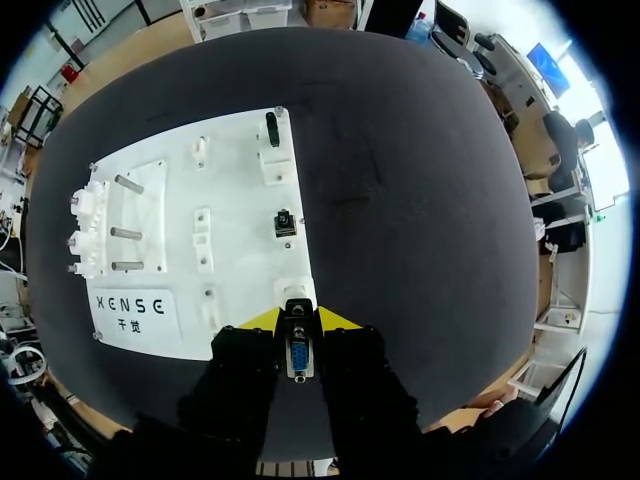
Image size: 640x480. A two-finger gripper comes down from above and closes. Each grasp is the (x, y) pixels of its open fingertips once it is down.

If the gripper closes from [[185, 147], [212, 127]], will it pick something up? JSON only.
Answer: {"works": false, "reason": "slips"}

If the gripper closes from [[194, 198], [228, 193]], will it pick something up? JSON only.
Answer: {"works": false, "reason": "misses"}

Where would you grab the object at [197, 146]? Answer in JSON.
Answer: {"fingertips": [[188, 150], [217, 145]]}

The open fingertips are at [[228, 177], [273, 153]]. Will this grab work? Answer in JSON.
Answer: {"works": false, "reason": "finger_hits_object"}

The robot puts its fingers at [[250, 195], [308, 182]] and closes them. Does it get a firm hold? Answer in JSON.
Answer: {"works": false, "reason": "misses"}

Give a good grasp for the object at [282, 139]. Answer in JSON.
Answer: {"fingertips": [[252, 151], [295, 130]]}

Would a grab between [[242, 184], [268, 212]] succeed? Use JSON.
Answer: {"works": false, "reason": "misses"}

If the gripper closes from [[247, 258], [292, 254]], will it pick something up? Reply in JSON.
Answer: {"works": false, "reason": "misses"}

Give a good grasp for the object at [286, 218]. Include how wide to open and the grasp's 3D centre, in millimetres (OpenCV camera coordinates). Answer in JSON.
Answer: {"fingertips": [[262, 230], [308, 226]], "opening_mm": 39, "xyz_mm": [-19, -4, 180]}

